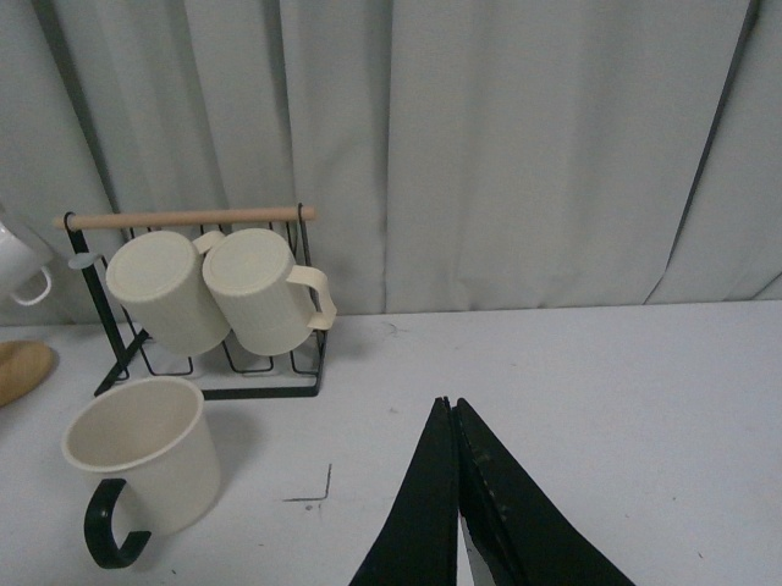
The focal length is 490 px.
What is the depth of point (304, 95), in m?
0.436
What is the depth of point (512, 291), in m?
0.595
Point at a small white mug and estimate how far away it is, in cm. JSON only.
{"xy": [26, 253], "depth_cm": 46.9}
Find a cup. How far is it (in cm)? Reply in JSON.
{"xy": [139, 442], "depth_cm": 39.5}
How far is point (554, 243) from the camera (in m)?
0.547
